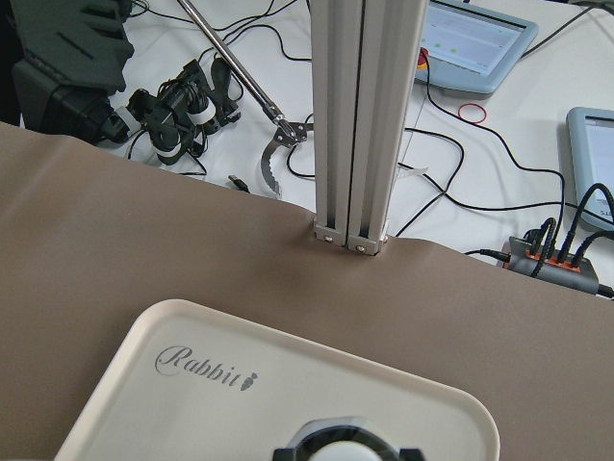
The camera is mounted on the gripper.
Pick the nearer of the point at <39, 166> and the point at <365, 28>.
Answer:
the point at <365, 28>
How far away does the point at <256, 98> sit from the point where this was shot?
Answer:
68.4 cm
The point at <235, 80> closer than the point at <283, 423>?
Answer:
no
